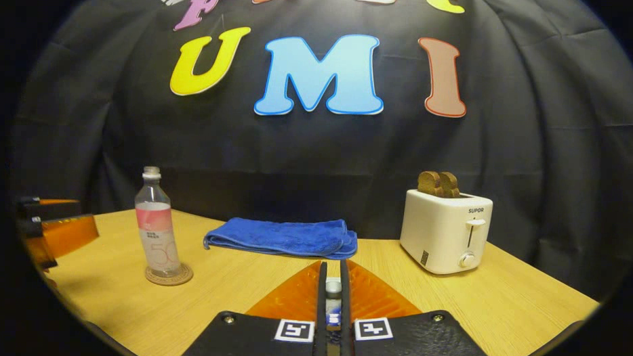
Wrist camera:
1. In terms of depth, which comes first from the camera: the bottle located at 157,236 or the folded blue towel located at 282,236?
bottle
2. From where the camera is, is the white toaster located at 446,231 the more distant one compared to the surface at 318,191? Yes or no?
No
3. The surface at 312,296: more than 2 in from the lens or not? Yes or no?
Yes
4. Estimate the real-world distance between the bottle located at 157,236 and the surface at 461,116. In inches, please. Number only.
30.7
